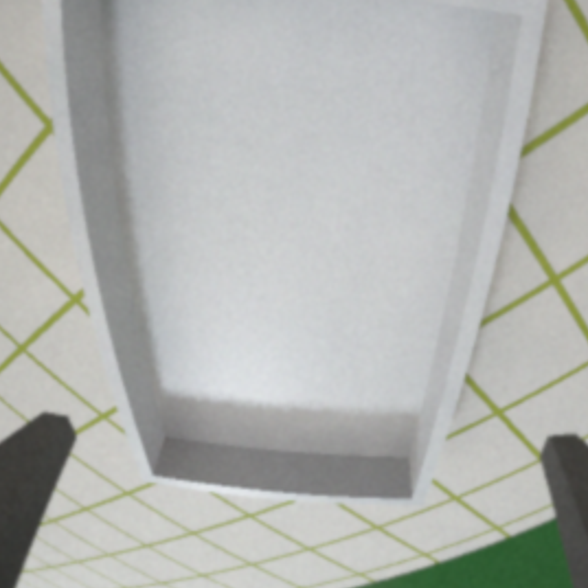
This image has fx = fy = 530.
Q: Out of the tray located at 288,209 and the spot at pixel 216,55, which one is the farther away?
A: The tray located at 288,209
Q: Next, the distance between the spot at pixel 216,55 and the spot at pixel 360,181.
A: 5.0 centimetres
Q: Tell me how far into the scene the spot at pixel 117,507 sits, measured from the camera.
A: 26.4 centimetres
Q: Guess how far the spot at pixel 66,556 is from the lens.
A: 32.8 centimetres
